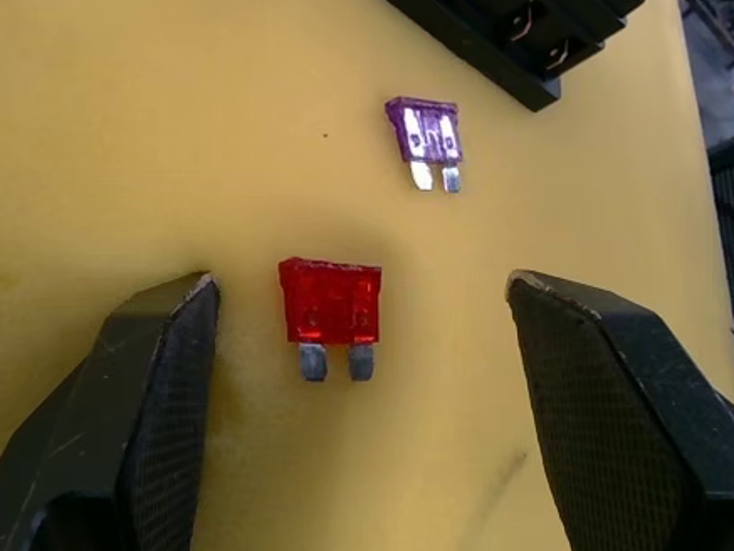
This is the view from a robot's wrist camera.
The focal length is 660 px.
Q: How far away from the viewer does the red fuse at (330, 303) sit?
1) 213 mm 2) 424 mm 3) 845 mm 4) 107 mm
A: 4
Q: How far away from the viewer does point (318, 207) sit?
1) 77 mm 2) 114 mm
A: 2
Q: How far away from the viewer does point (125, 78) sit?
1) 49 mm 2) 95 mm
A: 2
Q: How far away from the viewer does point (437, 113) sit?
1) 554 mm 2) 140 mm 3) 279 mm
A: 2
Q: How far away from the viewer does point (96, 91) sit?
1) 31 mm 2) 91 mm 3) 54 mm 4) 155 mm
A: 2
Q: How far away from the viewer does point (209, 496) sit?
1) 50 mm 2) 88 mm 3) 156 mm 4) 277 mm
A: 2
